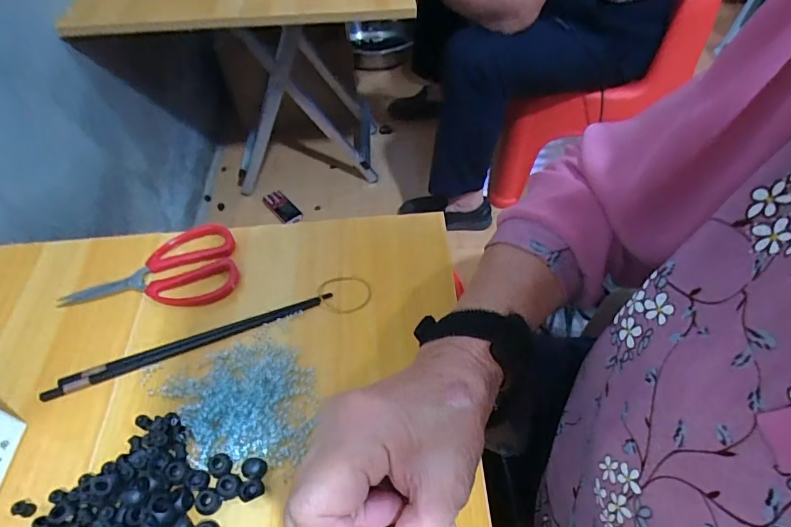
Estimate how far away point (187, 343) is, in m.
0.41
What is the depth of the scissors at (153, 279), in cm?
44.7
